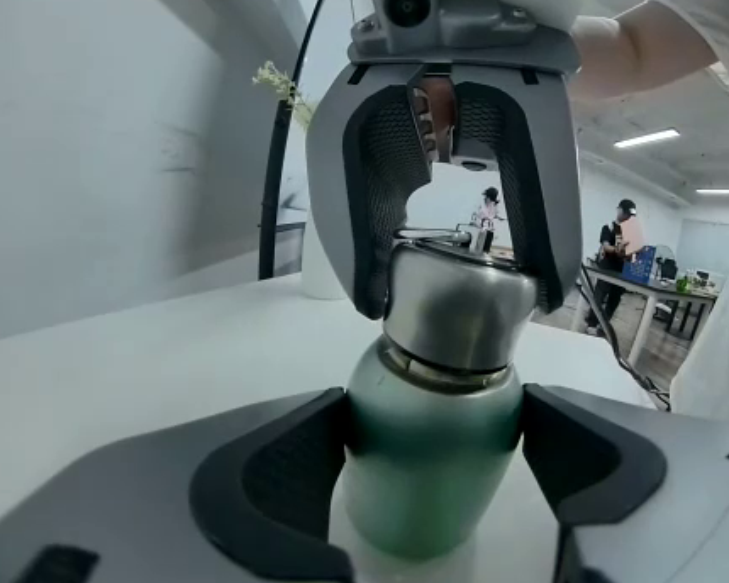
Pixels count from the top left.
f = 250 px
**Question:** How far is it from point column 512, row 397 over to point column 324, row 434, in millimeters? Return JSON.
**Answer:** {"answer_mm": 72}

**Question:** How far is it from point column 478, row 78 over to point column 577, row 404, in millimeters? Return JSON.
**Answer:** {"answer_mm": 130}

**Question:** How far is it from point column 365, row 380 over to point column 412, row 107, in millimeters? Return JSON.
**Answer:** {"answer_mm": 120}

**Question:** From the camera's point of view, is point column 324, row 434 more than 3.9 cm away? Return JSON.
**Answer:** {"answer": true}

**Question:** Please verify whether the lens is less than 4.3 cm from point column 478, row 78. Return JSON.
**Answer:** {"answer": false}

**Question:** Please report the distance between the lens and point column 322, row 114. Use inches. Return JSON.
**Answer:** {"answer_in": 3.8}

